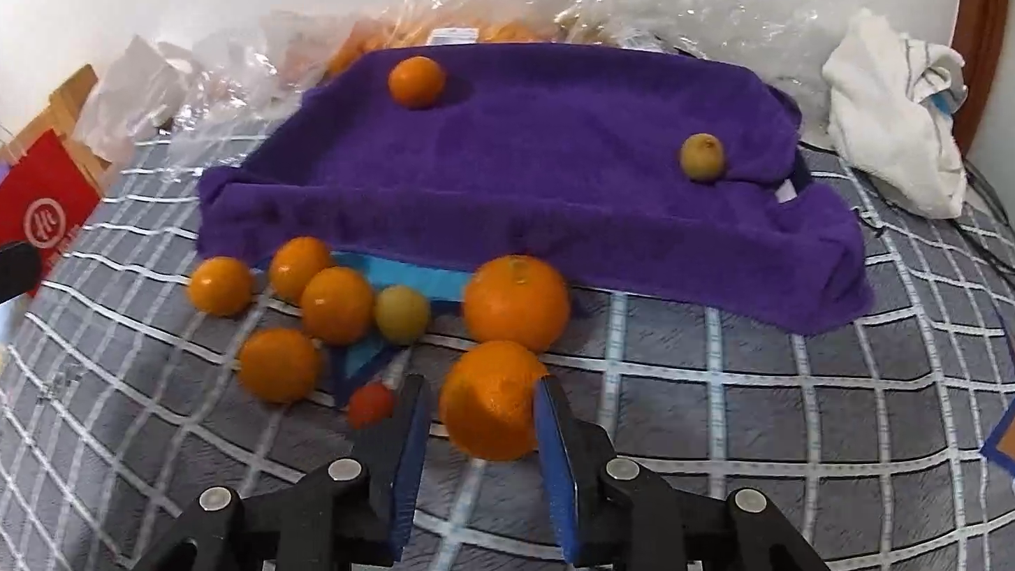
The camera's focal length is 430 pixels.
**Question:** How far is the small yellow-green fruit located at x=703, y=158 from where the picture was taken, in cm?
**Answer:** Approximately 20.7 cm

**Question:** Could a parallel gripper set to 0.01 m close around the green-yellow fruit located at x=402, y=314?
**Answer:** No

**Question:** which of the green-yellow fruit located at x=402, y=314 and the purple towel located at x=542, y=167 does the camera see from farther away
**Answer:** The purple towel

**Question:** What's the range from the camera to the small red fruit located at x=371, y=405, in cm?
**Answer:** Approximately 14.0 cm

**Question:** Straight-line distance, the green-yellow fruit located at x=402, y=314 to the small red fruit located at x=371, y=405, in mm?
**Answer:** Approximately 43 mm

